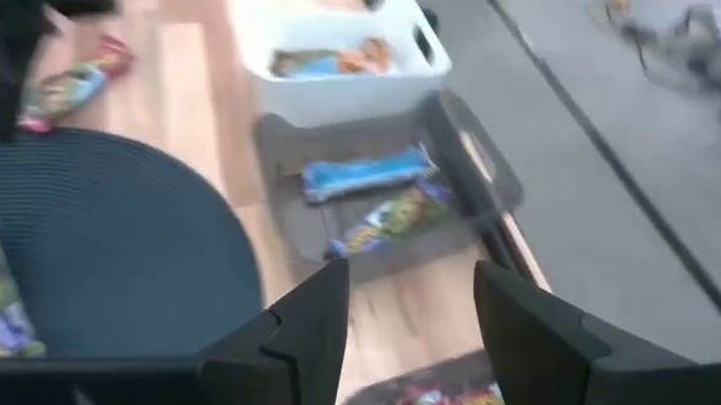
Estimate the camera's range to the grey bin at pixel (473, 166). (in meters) 0.372 m.
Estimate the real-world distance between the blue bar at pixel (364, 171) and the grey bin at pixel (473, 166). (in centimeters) Roughly 10.2 cm in a straight line.
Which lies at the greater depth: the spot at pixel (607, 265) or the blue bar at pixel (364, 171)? It's the spot at pixel (607, 265).
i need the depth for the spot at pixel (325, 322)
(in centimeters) I'd estimate 7.5 cm.
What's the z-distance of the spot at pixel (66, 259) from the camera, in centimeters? The camera is 30.6 cm from the spot at pixel (66, 259).
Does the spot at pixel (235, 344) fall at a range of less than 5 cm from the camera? No
